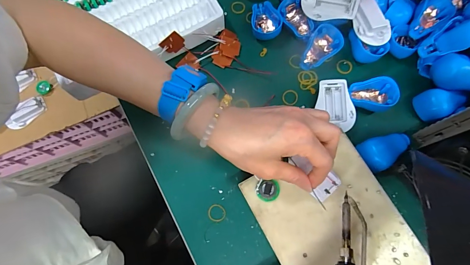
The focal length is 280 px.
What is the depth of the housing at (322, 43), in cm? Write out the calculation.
Endpoints: (338, 29), (300, 67)
True size ≈ 8.0 cm
Size in pixels = √((338 − 300)² + (67 − 29)²) = 54 px
Distance = focal length × true size / size in pixels = 280 × 8.0 / 54 = 41.5 cm
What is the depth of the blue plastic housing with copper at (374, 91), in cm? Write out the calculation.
Endpoints: (348, 91), (400, 91)
True size ≈ 7.4 cm
Size in pixels = 400 − 348 = 52 px
Distance = focal length × true size / size in pixels = 280 × 7.4 / 52 = 39.8 cm
